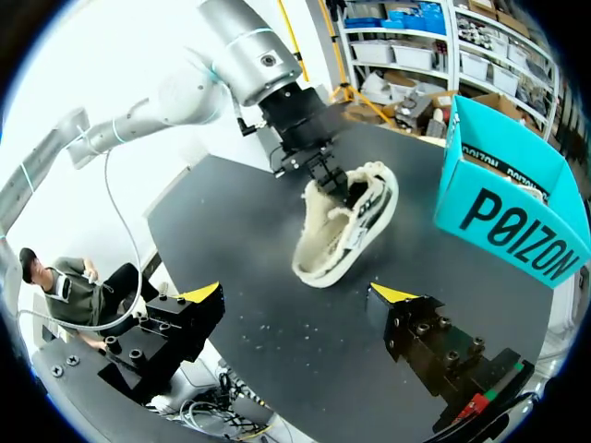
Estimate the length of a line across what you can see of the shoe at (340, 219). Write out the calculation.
Physical size ≈ 13.0 cm
Endpoints: (305, 188), (368, 244)
Size in pixels = sqrt((368 - 305)^2 + (244 - 188)^2) = 84 px
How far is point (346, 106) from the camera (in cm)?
204.0
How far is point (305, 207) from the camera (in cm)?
40.2
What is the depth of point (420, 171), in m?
0.368
